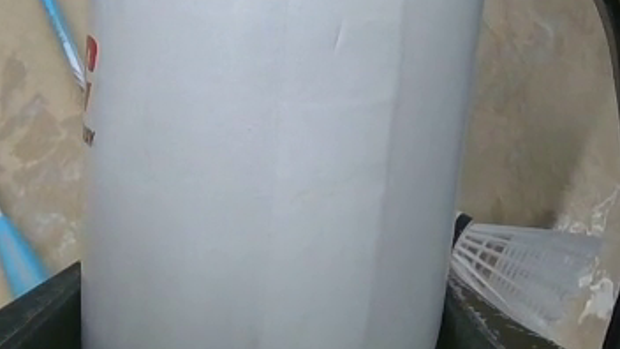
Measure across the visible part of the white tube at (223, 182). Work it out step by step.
Actual span ≈ 5.4 cm
Opposite edges: (88, 180), (454, 186)
Span in pixels = √((454 − 88)² + (186 − 180)²) = 366 px
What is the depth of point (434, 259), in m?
0.10
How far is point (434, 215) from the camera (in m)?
0.10
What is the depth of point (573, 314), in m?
0.33
